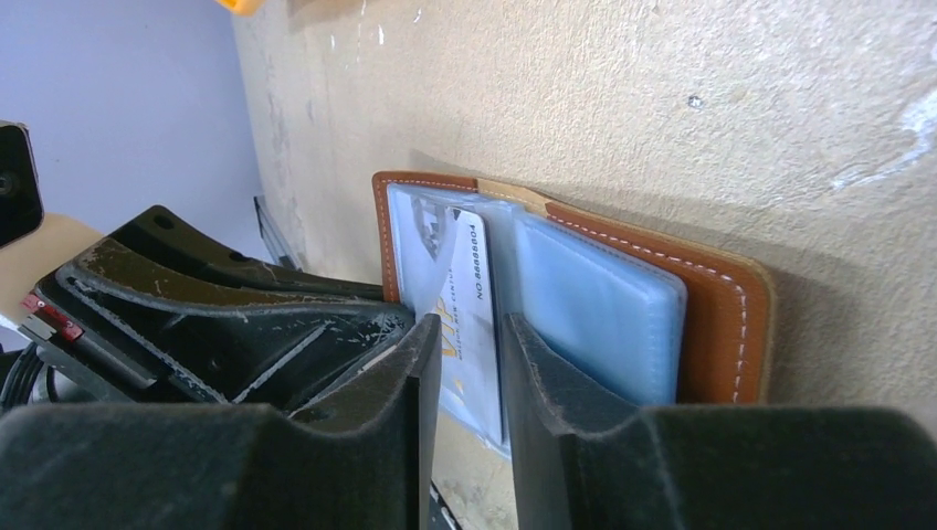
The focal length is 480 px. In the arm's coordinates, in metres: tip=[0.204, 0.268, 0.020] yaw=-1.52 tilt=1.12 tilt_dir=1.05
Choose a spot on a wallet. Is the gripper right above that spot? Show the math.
Wallet: pixel (642, 303)
Where the gripper would land: (477, 320)
Error right in the picture ≈ 0.061 m
Error up in the picture ≈ 0.032 m
Picture right, in the arm's axes = (cos(yaw), sin(yaw)) = (cos(-1.52), sin(-1.52)) = (0.051, -0.999)
Picture up, in the arm's axes = (-sin(yaw), cos(yaw)) = (0.999, 0.051)
Move = error right * picture right + error up * picture up = 0.061 * (0.051, -0.999) + 0.032 * (0.999, 0.051) = (0.035, -0.059) m
Goal = tip + move = (0.204, 0.268) + (0.035, -0.059) = (0.239, 0.209) m
Length of the move = sqrt(0.035^2 + (-0.059)^2) = 0.069 m
Lined up (within 0.02 m)? 0.069 >= 0.02, so no
